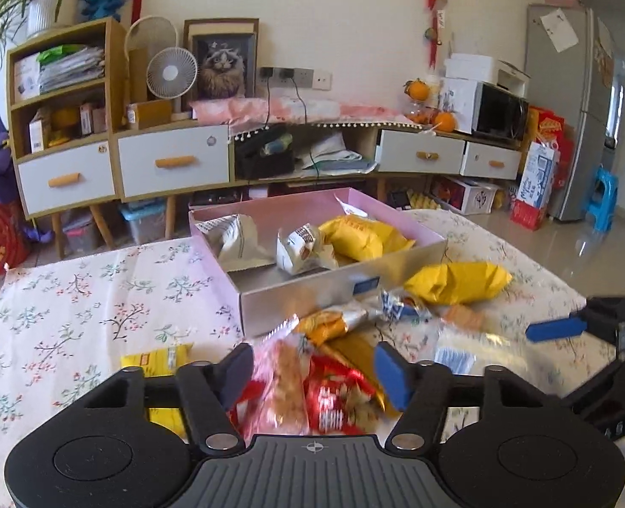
In the depth comparison of the surface at (242,100) and the surface at (435,192), the closer one is the surface at (242,100).
The camera sees the surface at (437,67) at a depth of 133.3 centimetres.
Between the surface at (169,19) and the surface at (490,392), the one lying at greater depth is the surface at (169,19).
Of the two, the surface at (313,177) and the surface at (196,127), the farther is the surface at (313,177).
The straight-line distance between the surface at (169,19) and the surface at (242,100) is 48.5 centimetres.
